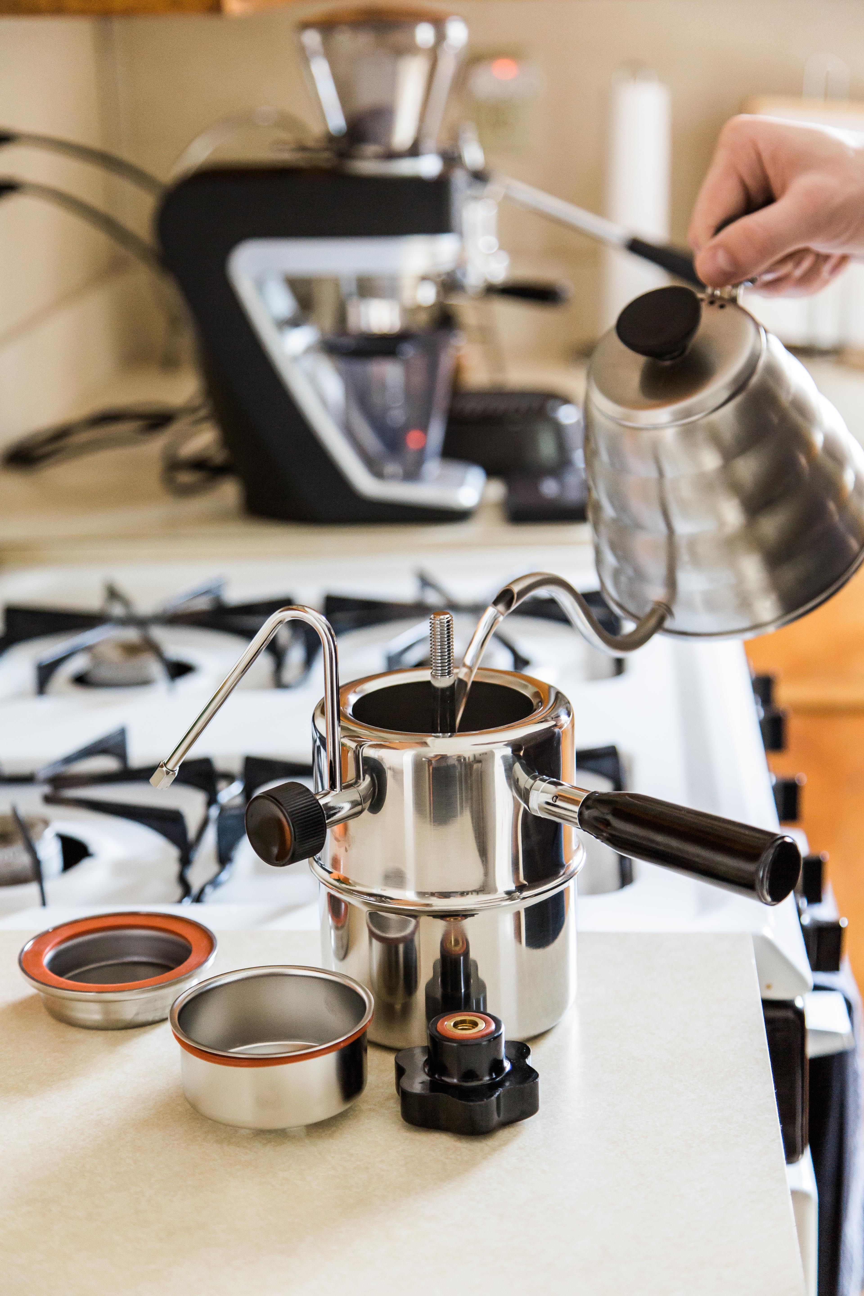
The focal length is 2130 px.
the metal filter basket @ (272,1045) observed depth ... 34.1 in
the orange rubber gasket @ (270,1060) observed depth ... 31.8 in
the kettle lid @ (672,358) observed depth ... 37.3 in
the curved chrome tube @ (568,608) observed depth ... 36.8 in
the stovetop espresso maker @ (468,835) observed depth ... 32.9 in
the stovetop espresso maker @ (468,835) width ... 9.8 in
